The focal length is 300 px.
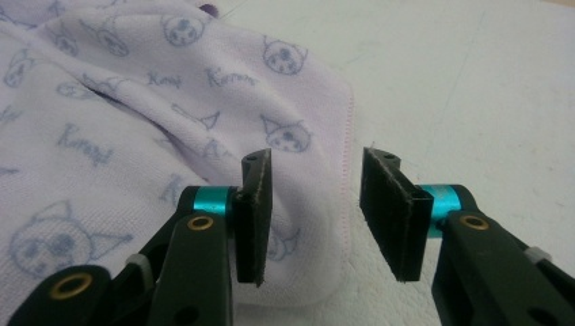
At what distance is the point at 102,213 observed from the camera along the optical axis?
0.385 feet

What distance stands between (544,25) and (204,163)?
30.6 cm

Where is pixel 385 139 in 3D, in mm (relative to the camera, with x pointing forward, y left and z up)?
(180, -60, 14)

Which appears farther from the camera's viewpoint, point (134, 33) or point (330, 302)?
point (134, 33)

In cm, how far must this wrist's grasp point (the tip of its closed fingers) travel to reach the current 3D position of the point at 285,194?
1.7

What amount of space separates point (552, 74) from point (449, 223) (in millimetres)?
228

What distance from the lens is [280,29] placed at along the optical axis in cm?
25.6

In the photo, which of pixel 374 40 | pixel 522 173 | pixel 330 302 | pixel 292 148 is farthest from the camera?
pixel 374 40

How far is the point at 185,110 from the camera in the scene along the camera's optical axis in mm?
170

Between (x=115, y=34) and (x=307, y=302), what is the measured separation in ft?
0.60

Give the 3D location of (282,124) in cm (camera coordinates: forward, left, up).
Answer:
(15.1, 0.2, 1.9)

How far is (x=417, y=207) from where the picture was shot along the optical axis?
2.82 inches

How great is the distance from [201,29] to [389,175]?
141 millimetres

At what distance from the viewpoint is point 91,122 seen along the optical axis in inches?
5.90

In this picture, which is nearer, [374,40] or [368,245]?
[368,245]

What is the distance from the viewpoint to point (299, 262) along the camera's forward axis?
10.8cm

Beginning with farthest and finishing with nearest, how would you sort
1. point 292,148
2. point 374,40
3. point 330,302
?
point 374,40
point 292,148
point 330,302

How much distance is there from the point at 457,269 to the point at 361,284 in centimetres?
7.7

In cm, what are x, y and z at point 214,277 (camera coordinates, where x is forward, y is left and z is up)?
(5.2, 1.3, -2.1)

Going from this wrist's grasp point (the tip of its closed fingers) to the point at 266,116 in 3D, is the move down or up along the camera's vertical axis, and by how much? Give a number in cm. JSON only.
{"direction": "up", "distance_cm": 3.1}

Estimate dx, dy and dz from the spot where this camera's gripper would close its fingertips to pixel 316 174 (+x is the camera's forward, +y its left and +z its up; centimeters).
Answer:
(1.8, -0.4, 0.1)

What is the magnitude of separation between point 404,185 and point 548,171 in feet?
0.47

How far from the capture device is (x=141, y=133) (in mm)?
149

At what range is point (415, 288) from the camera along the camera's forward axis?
0.13 meters

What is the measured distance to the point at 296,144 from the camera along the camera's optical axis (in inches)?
5.59

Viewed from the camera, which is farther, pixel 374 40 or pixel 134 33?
pixel 374 40

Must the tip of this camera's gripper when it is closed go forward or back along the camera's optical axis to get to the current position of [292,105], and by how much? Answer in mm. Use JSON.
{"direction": "forward", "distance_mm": 51}
